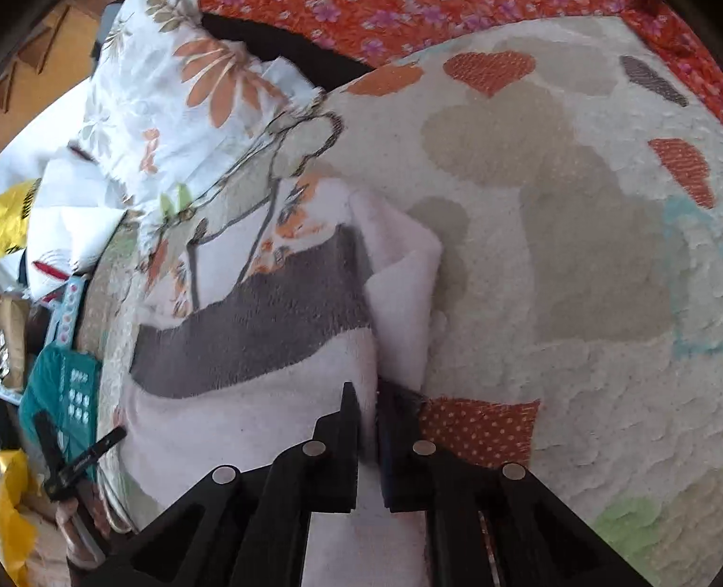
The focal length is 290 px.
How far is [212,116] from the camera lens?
0.277 meters

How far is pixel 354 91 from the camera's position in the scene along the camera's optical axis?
0.268 meters

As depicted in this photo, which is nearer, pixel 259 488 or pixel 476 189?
pixel 259 488

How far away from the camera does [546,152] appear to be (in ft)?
0.441

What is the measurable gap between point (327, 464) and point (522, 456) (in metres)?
0.085

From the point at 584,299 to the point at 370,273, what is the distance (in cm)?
10.7

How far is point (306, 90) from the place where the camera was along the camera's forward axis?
1.016 feet

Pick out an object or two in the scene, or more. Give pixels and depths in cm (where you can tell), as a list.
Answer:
- garment [254, 405]: 15.4 cm
- yellow bag [8, 221]

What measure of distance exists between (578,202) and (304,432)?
0.617 ft

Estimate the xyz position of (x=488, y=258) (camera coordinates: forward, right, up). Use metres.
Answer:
(0.138, 0.065, 0.019)

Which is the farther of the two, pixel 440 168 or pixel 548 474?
pixel 440 168

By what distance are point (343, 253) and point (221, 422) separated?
0.137 metres

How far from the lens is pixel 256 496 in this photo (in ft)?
0.194

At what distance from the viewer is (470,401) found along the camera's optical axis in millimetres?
118

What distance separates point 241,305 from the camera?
20.0 centimetres

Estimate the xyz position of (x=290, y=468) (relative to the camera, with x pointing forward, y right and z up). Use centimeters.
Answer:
(6.5, -1.9, -4.6)

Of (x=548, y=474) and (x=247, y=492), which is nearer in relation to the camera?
(x=247, y=492)

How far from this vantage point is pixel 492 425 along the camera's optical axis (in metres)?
0.108
